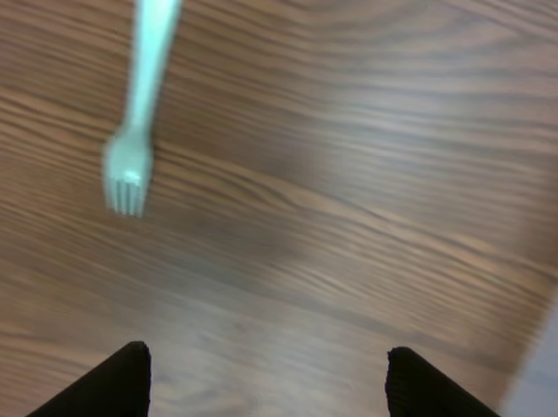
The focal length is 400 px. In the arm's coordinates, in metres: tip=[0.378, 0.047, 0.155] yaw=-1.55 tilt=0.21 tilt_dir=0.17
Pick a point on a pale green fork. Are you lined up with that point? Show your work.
Pale green fork: pixel (128, 156)
Where the gripper would land: (279, 213)
Gap right in the image ≈ -0.092 m
Gap up in the image ≈ 0.035 m
Image right, in the arm's axes = (cos(yaw), sin(yaw)) = (cos(-1.55), sin(-1.55)) = (0.021, -1.000)
Image up, in the arm's axes = (-sin(yaw), cos(yaw)) = (1.000, 0.021)
Move = gap right · image right + gap up · image up = -0.092 · (0.021, -1.000) + 0.035 · (1.000, 0.021) = (0.033, 0.093) m
New position = tip + move = (0.378, 0.047) + (0.033, 0.093) = (0.411, 0.140) m
Distance to move = √(0.033² + 0.093²) = 0.099 m
Lined up (within 0.02 m)? 0.099 ≥ 0.02, so no
